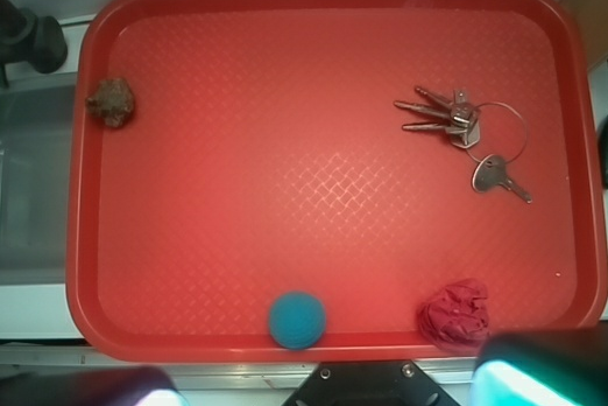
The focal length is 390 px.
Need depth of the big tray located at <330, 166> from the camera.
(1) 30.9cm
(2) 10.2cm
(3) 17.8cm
1
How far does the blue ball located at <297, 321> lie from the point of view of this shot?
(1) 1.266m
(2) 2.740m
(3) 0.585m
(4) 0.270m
4
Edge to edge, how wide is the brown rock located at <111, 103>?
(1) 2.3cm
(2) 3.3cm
2
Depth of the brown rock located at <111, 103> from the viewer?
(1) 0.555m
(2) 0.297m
2
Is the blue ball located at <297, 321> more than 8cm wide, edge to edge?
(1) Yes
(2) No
2
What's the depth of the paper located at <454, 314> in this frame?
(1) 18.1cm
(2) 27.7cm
2
